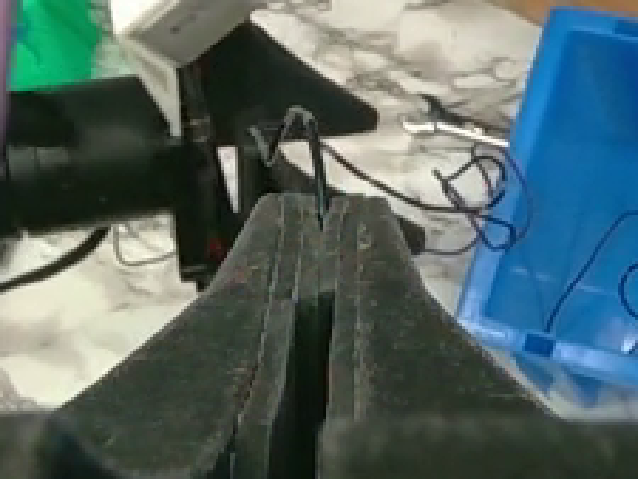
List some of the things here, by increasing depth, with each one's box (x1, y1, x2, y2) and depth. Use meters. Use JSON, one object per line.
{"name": "thin black cable", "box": [320, 142, 533, 255], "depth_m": 0.600}
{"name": "metal wrench", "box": [400, 94, 510, 150], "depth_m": 0.624}

